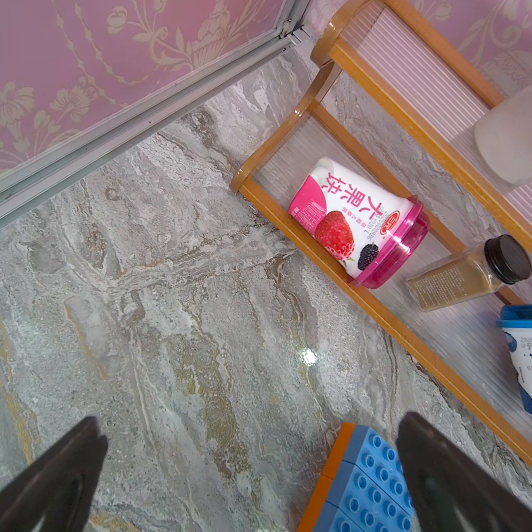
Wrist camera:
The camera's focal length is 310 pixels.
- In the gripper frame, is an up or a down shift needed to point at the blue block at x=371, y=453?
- down
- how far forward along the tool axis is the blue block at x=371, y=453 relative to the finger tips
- ~0.094 m
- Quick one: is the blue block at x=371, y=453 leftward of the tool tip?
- nope
